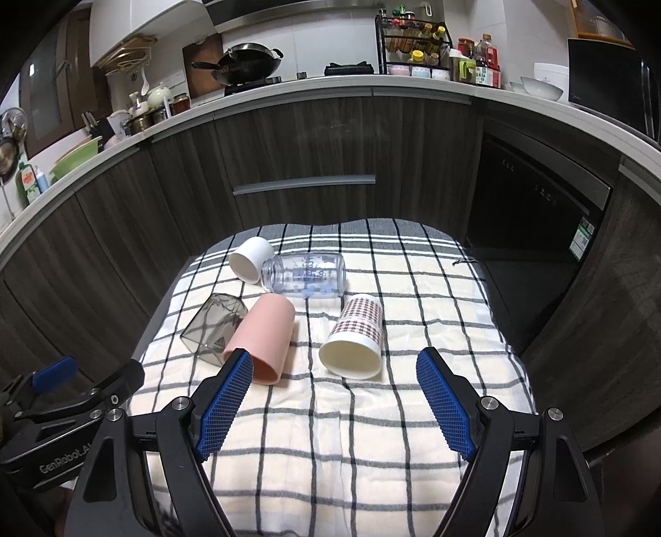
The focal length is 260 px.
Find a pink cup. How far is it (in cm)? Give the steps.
Location: (265, 331)
Edge pixels: (240, 323), (288, 349)
Size in pixels = sqrt((288 - 240)**2 + (349 - 323)**2) = 55 px
True size ~ 6.5 cm
Depth = focal length * true size / size in pixels = 260 * 6.5 / 55 = 30.7 cm
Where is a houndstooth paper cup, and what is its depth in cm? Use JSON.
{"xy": [350, 353], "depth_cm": 26.9}
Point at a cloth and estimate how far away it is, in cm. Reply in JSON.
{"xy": [322, 454], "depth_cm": 22.8}
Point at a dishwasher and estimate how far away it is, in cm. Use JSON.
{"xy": [538, 207], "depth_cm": 46.5}
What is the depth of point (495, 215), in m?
0.715
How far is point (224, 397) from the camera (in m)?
0.084
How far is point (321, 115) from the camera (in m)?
0.743
